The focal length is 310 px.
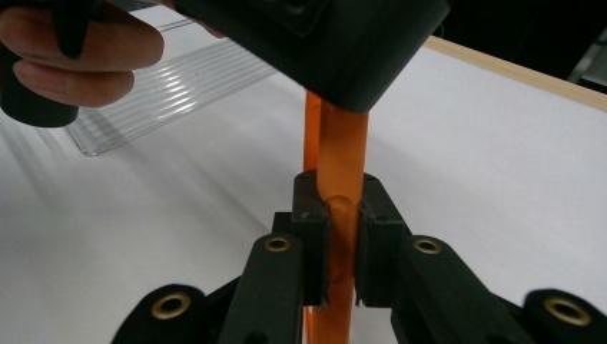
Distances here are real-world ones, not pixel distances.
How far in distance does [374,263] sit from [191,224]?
0.147 metres

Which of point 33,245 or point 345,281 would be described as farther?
point 33,245

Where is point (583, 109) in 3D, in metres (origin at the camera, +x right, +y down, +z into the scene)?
(0.263, -0.058, 0.291)

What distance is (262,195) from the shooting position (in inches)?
8.22

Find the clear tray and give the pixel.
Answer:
[178, 86]

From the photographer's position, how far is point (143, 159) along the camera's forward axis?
231 mm

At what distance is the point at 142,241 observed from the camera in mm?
182

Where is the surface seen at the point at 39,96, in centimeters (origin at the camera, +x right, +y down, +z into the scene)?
(-10.9, -3.1, 12.8)

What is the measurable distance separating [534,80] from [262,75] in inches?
13.22

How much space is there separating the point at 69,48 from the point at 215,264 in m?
0.121

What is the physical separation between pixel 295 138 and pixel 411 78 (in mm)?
157

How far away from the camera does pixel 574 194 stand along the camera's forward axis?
0.216m

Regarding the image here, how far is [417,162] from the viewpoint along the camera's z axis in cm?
23.4

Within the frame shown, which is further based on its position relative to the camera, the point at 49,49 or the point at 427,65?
the point at 427,65

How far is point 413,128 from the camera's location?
0.264 m

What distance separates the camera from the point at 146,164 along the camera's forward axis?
0.228 metres

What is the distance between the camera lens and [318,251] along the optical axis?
72mm

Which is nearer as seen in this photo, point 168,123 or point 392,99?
point 168,123
